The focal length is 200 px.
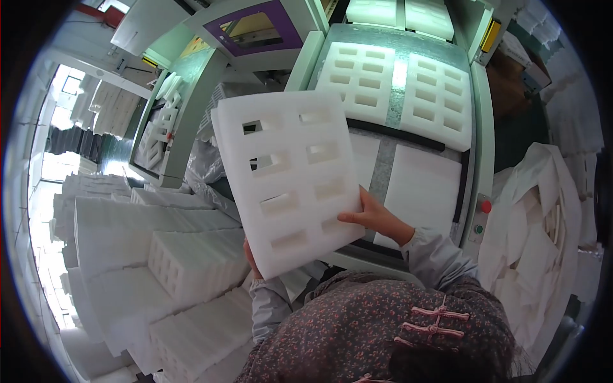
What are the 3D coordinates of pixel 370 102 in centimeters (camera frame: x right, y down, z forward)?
(17.9, -29.0, 52.5)

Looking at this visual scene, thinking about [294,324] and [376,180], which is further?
[376,180]

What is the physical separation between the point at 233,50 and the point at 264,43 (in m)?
0.261

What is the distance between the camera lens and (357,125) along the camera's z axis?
590mm

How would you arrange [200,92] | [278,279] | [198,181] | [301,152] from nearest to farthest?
[301,152]
[278,279]
[200,92]
[198,181]

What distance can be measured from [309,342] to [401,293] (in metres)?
0.138

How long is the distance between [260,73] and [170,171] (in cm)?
92.2

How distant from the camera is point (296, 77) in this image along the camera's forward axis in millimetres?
649

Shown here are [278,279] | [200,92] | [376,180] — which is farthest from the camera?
[200,92]

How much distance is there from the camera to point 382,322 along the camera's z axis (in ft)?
0.656

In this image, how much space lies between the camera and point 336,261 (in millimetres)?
539

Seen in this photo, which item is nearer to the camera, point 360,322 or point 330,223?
point 360,322

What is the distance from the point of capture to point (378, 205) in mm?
377

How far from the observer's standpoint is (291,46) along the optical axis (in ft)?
2.573

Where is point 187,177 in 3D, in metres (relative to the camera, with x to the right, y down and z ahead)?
(-1.341, -0.229, 1.832)

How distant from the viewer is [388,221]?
1.170 feet

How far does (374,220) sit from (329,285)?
232mm

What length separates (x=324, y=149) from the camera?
348mm

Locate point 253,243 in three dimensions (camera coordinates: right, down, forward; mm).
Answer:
(-97, 78, 323)

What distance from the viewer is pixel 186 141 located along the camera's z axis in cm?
91.3

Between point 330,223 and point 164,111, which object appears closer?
point 330,223

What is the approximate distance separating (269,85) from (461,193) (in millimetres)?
1475

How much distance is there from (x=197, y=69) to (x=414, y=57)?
1.233m
